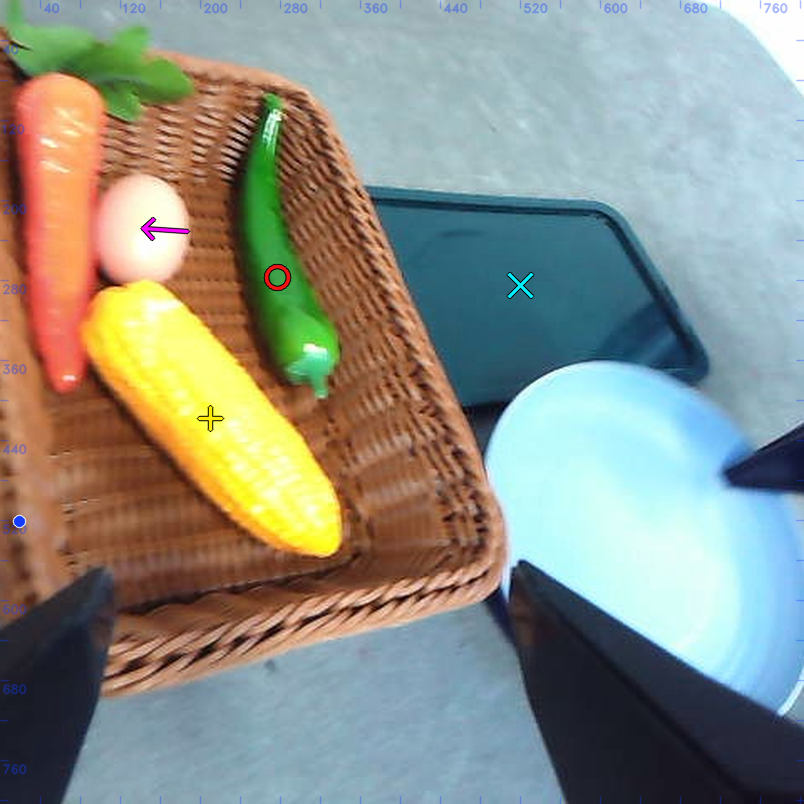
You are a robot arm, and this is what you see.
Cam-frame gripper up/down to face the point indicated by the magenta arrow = up
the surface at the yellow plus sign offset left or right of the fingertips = 41 mm left
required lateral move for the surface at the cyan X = right
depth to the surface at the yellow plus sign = 296 mm
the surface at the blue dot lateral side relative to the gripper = left
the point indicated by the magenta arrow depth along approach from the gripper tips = 243 mm
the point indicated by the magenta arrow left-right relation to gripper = left
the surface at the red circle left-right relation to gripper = left
